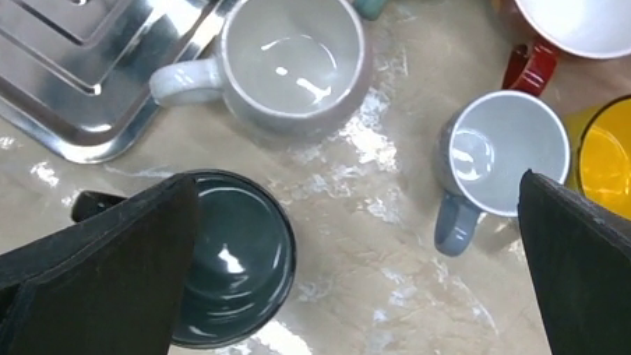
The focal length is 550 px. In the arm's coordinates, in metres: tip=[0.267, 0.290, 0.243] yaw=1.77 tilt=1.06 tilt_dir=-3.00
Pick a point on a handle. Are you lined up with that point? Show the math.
Handle: pixel (458, 217)
Going straight down, the gripper lands at: (328, 205)
Gap right in the picture ≈ 0.072 m
Gap up in the picture ≈ -0.008 m
Picture right, in the arm's axes = (cos(yaw), sin(yaw)) = (cos(1.77), sin(1.77)) = (-0.198, 0.980)
Picture up, in the arm's axes = (-sin(yaw), cos(yaw)) = (-0.980, -0.198)
Move = gap right × picture right + gap up × picture up = 0.072 × (-0.198, 0.980) + (-0.008) × (-0.980, -0.198) = (-0.006, 0.072) m
Target = tip + move = (0.267, 0.290) + (-0.006, 0.072) = (0.261, 0.362) m
Distance to move = √((-0.006)² + 0.072²) = 0.072 m
Lined up (within 0.02 m)? 0.072 ≥ 0.02, so no
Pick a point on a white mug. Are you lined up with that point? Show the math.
White mug: pixel (291, 63)
Going straight down, the gripper lands at: (328, 205)
Gap right in the picture ≈ -0.026 m
Gap up in the picture ≈ 0.093 m
Picture right, in the arm's axes = (cos(yaw), sin(yaw)) = (cos(1.77), sin(1.77)) = (-0.198, 0.980)
Picture up, in the arm's axes = (-sin(yaw), cos(yaw)) = (-0.980, -0.198)
Move = gap right × picture right + gap up × picture up = -0.026 × (-0.198, 0.980) + 0.093 × (-0.980, -0.198) = (-0.086, -0.044) m
Target = tip + move = (0.267, 0.290) + (-0.086, -0.044) = (0.181, 0.246) m
Distance to move = √((-0.086)² + (-0.044)²) = 0.097 m
Lined up (within 0.02 m)? 0.097 ≥ 0.02, so no
